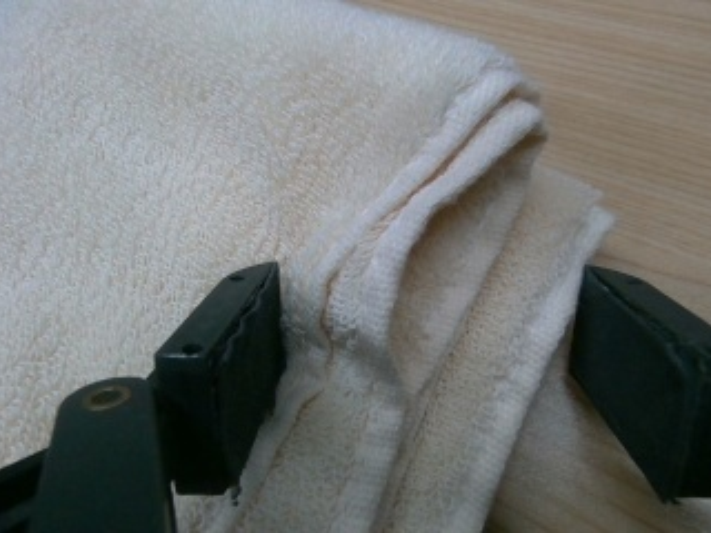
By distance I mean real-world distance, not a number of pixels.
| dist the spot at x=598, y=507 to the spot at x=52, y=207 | 11.9 cm. |
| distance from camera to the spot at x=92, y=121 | 9.9 cm. |
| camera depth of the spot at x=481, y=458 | 8.3 cm. |
